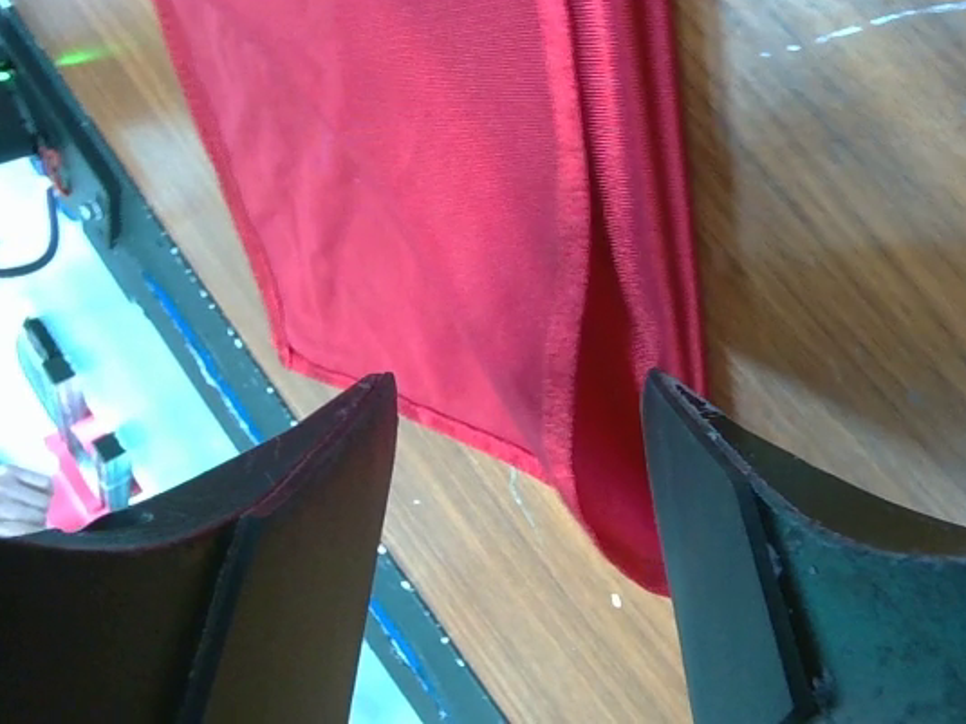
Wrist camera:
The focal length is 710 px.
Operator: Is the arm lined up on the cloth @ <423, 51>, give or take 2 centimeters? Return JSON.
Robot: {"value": false}
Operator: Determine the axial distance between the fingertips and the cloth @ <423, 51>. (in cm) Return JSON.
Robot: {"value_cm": 7.7}
